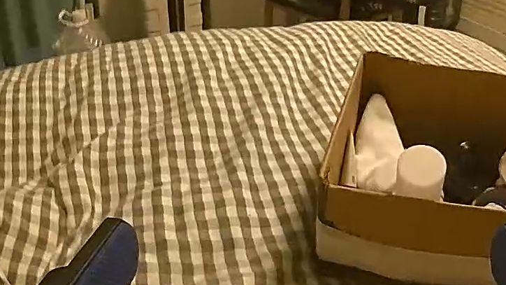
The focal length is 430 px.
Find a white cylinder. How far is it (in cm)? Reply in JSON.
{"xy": [421, 169], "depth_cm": 25.6}
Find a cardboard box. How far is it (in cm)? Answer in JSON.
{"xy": [405, 239], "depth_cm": 27.2}
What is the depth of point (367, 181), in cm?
35.1
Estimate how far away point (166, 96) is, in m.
0.476
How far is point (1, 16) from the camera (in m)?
1.792
